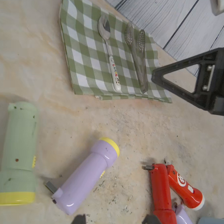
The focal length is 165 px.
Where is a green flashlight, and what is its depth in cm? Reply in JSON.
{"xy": [15, 153], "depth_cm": 18.9}
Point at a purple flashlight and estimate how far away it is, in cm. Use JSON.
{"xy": [86, 173], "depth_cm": 23.9}
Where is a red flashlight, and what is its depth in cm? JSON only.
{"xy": [160, 194], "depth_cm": 32.8}
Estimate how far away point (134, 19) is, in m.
0.525
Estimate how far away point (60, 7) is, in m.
0.316
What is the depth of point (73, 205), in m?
0.210
